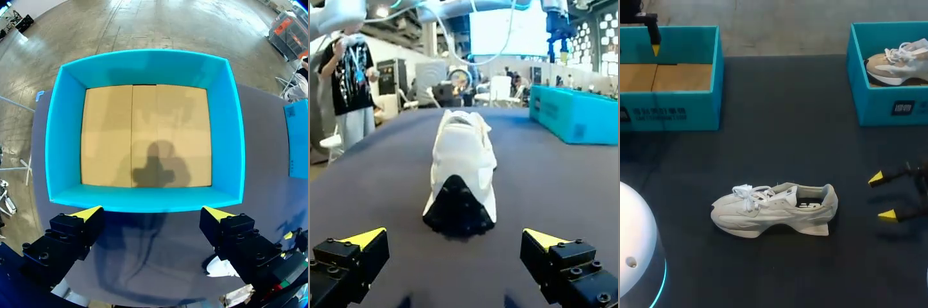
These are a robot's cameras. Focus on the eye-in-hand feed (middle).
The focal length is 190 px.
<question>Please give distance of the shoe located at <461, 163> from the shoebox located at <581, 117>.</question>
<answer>Around 44.0 centimeters.</answer>
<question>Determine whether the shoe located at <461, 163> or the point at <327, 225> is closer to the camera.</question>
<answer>The closer one is the shoe located at <461, 163>.</answer>
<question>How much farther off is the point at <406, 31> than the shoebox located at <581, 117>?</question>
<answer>452.5 centimeters.</answer>
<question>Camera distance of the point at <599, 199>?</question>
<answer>Looks like 24.5 centimeters.</answer>
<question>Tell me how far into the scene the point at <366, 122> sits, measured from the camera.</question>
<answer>Looks like 142.7 centimeters.</answer>
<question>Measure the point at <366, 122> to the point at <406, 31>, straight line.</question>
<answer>Just about 527.4 centimeters.</answer>
